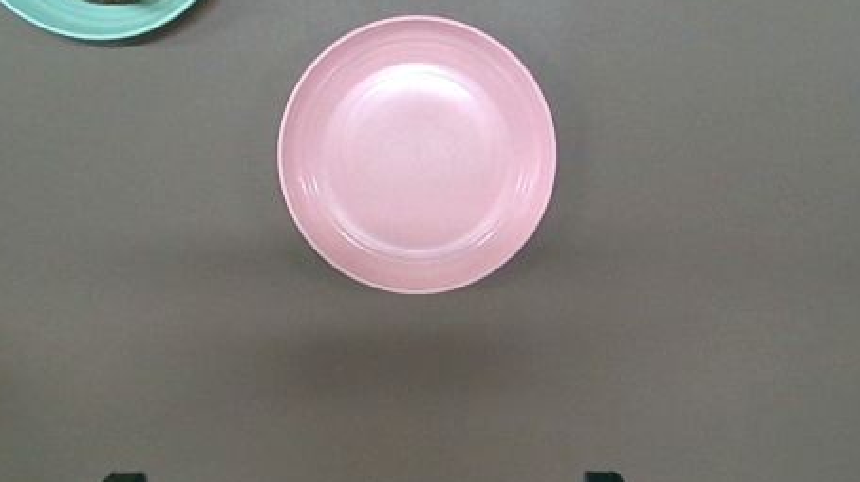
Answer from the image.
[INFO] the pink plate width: 19 centimeters
